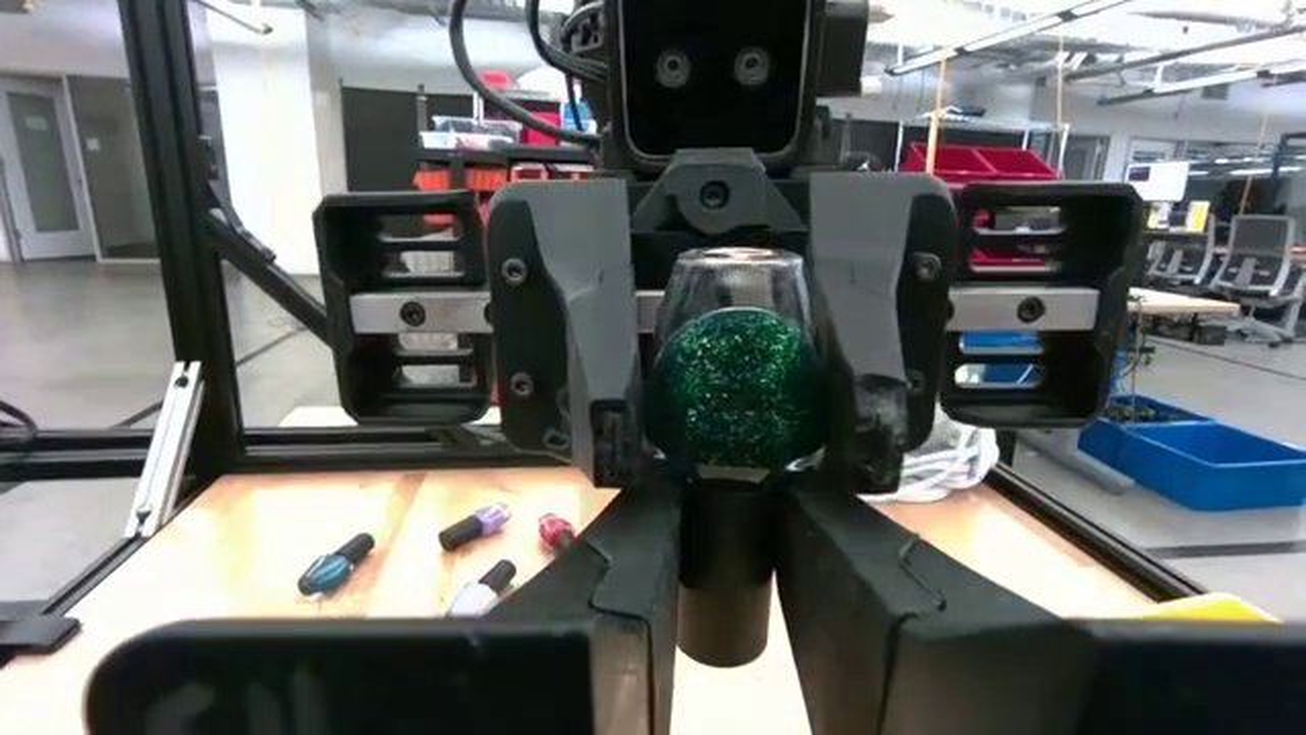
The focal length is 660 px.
1. Would you mind estimating how wide the green glitter nail polish bottle is?
2.2 cm
2. What depth would a depth sensor at the camera report for the green glitter nail polish bottle?
[A] 4.4 cm
[B] 2.2 cm
[C] 9.0 cm
[D] 1.1 cm
[C] 9.0 cm
